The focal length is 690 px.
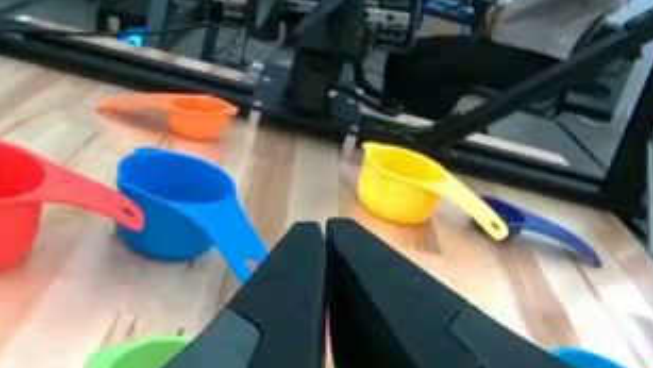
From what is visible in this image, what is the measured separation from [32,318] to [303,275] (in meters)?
0.328

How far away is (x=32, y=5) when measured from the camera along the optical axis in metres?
3.531

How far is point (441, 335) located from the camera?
0.230 feet

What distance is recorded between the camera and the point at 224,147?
2.151ft

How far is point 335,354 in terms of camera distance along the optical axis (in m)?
0.098

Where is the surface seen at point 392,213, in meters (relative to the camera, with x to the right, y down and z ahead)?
(0.055, 0.025, 0.607)

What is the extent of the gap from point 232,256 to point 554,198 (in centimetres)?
48.3

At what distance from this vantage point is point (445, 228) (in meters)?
0.626

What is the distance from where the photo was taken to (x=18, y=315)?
36.3 cm

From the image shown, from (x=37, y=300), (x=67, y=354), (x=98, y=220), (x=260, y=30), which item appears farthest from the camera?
(x=260, y=30)

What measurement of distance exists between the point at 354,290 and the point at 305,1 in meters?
0.521

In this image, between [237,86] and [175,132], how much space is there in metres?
0.157

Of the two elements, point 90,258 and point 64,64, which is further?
point 64,64

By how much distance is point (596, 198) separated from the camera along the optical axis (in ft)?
2.626

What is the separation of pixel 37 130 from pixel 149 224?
20.8 centimetres

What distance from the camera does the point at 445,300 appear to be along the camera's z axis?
78 mm

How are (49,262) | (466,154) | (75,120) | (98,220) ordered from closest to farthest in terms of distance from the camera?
1. (49,262)
2. (98,220)
3. (75,120)
4. (466,154)

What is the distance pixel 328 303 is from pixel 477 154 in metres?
0.754

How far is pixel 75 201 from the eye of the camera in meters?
0.403

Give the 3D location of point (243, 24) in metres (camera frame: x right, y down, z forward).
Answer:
(-0.074, -0.141, 0.595)

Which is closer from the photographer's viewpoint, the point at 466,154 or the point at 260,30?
the point at 260,30

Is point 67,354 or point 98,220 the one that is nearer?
point 67,354

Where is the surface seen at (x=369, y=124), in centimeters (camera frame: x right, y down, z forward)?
(4.5, -6.8, 78.4)
